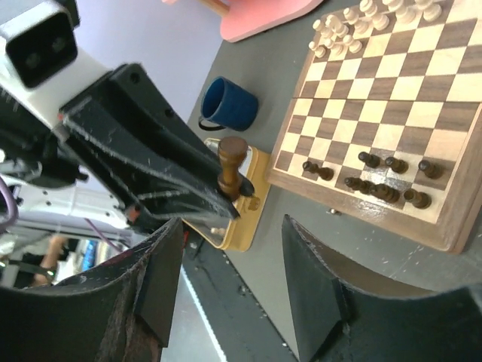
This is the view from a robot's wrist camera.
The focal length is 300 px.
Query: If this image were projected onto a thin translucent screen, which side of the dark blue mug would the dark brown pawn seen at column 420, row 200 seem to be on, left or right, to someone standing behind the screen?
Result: left
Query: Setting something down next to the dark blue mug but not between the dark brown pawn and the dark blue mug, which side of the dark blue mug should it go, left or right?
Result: left
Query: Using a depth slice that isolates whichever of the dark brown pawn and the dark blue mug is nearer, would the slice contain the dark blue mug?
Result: no
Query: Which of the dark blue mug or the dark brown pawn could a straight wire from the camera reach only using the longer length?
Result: the dark blue mug
